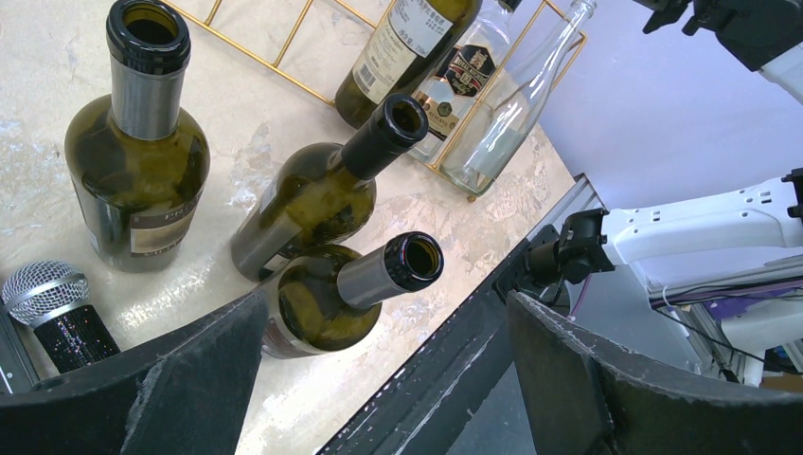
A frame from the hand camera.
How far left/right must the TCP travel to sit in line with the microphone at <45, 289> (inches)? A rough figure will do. Should be 10 in to the left.
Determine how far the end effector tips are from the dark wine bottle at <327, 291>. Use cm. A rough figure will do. 12 cm in a straight line.
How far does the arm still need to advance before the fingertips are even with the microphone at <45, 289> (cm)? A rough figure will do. 9 cm.
